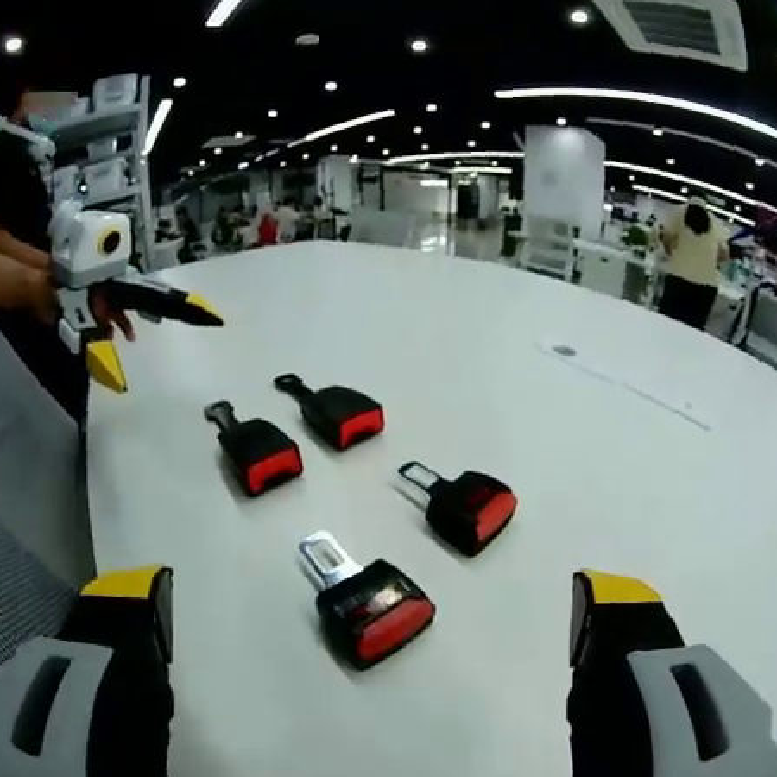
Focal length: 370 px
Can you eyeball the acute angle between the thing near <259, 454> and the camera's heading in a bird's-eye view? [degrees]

Roughly 48 deg

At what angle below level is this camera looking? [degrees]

Roughly 29 deg

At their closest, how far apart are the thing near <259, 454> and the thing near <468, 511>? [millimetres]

Roughly 73 mm

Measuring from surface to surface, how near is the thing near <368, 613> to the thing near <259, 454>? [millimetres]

Roughly 56 mm

